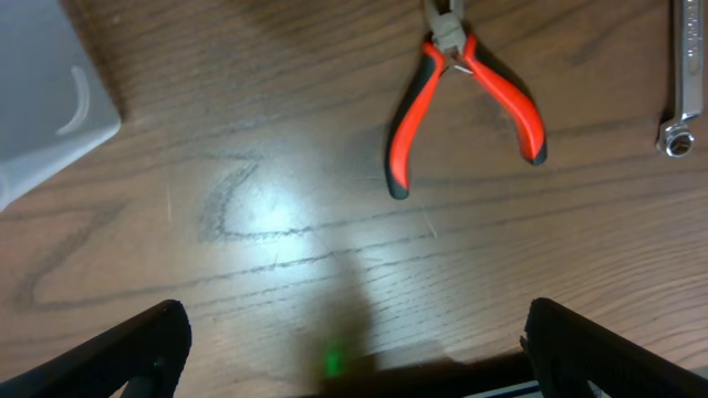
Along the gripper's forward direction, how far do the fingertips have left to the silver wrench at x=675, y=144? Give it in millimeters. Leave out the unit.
124
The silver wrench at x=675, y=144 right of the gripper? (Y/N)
Y
